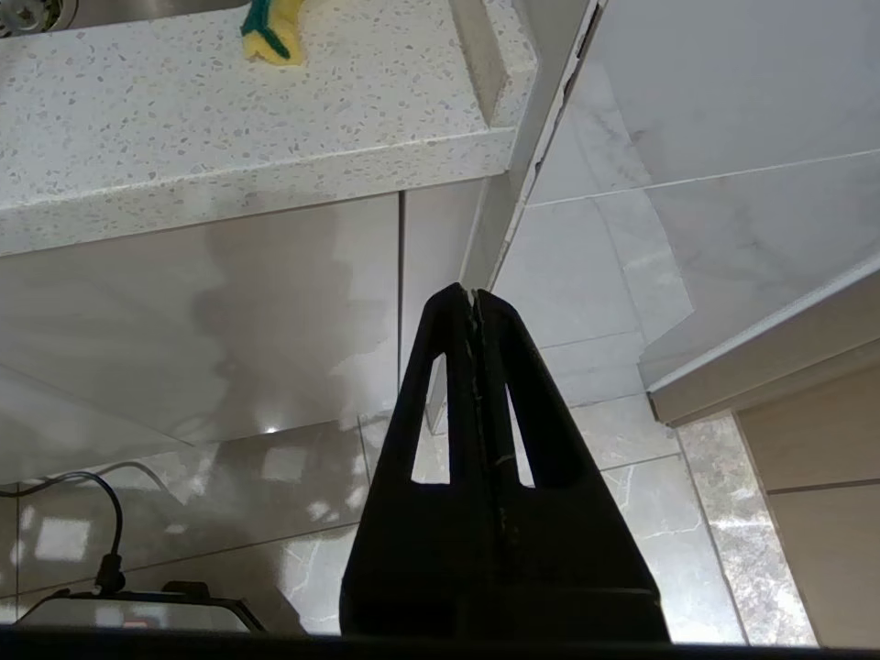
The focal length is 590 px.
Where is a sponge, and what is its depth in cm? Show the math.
Position in the image: (267, 30)
Endpoints: (241, 32), (298, 32)
Size in pixels = 298 - 241 = 57 px
Actual size ≈ 2.8 cm
Depth = focal length * actual size / size in pixels = 590 * 2.8 / 57 = 29.0 cm
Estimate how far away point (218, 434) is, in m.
0.953
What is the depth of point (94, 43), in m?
0.302
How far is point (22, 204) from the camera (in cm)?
27.2
